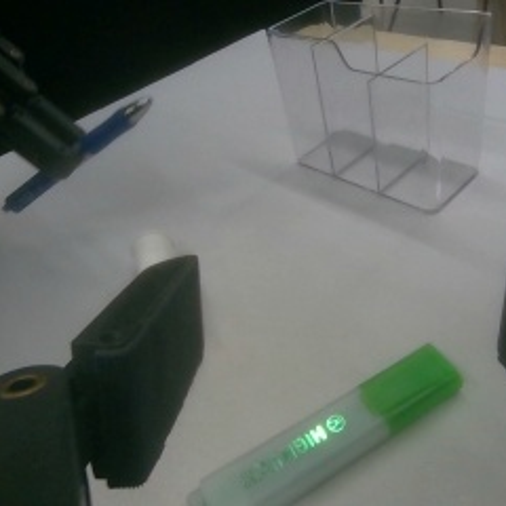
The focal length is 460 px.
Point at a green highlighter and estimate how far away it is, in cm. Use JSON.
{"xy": [315, 448], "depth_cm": 17.9}
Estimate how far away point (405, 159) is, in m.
0.274
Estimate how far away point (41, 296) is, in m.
0.297
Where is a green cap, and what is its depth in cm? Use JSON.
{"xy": [420, 382], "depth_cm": 19.3}
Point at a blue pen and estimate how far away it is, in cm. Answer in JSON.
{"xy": [127, 114], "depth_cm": 25.1}
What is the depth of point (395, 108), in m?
0.256
